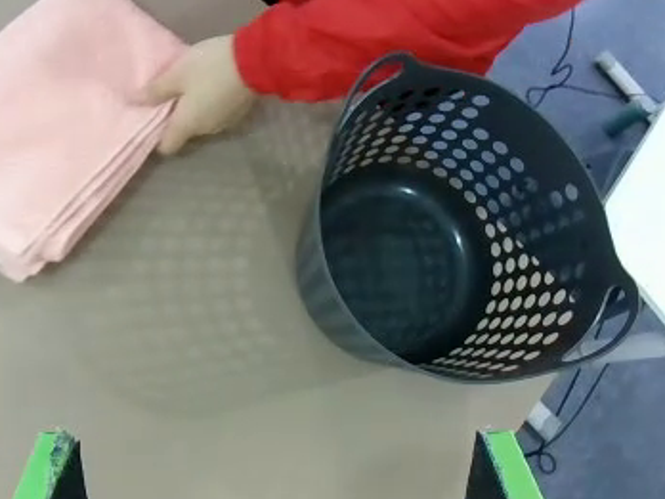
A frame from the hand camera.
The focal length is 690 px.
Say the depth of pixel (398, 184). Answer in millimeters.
Estimated at 715 mm.
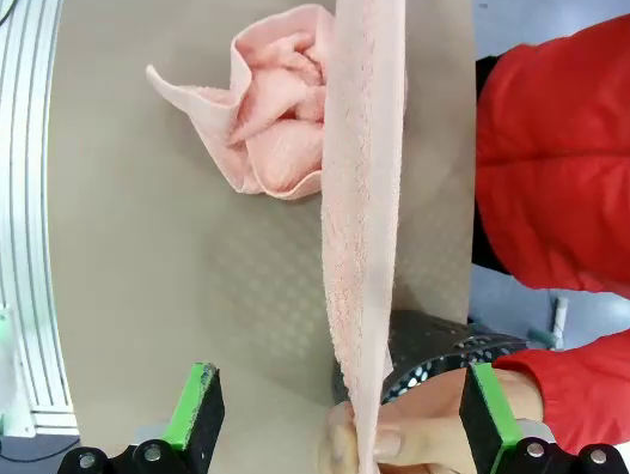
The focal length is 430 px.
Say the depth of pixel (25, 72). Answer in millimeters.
Estimated at 565 mm.
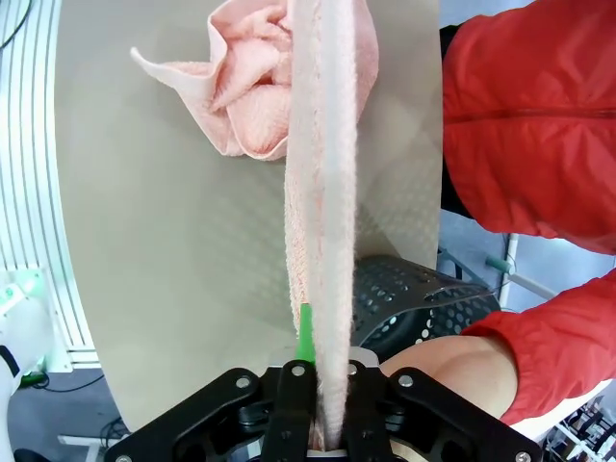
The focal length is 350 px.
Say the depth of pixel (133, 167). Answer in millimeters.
Estimated at 432 mm.
